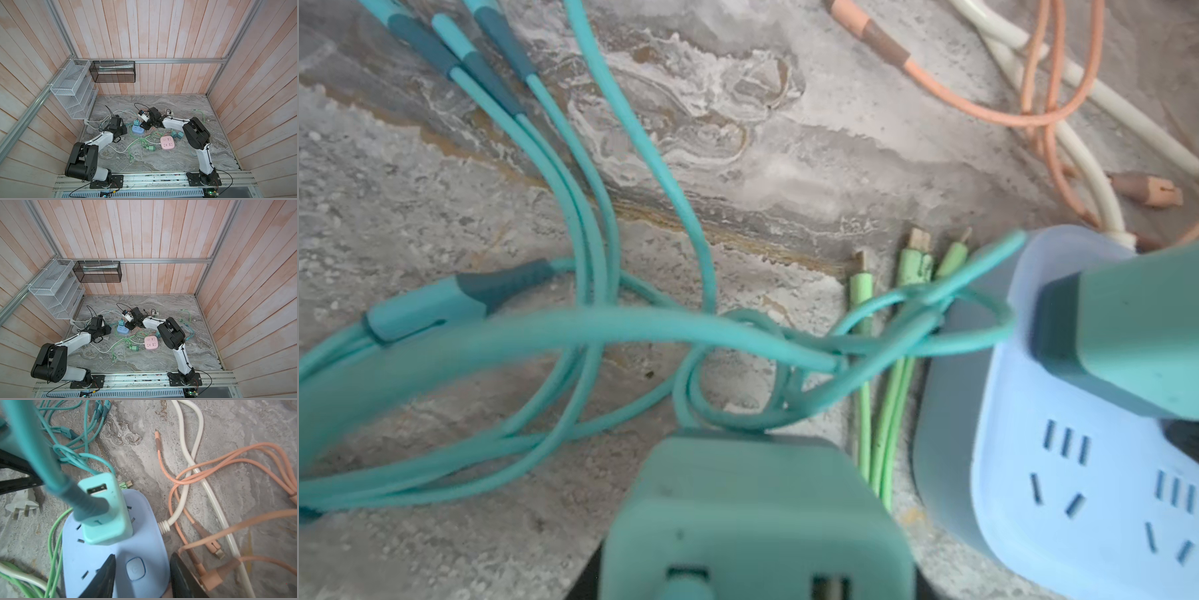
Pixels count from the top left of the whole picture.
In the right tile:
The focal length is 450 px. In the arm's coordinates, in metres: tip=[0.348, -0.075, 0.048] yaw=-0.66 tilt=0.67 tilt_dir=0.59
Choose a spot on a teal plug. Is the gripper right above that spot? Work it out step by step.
Teal plug: at (755, 549)
Where the gripper would land: (743, 527)
Error right in the image ~ -0.009 m (as if seen from straight overhead; perspective puts the point's pixel right of the landing spot)
Error up in the image ~ 0.011 m (as if seen from straight overhead; perspective puts the point's pixel below the landing spot)
Image right, in the arm's axes = (cos(yaw), sin(yaw)) = (cos(-0.66), sin(-0.66)) = (0.790, -0.613)
Image up, in the arm's axes = (-sin(yaw), cos(yaw)) = (0.613, 0.790)
Move = error right * image right + error up * image up = -0.009 * (0.790, -0.613) + 0.011 * (0.613, 0.790) = (0.000, 0.014) m
Target = tip + move = (0.348, -0.075) + (0.000, 0.014) = (0.348, -0.061) m
Distance to move = sqrt(0.000**2 + 0.014**2) = 0.014 m
Lined up (within 0.02 m)? 0.014 < 0.02, so yes
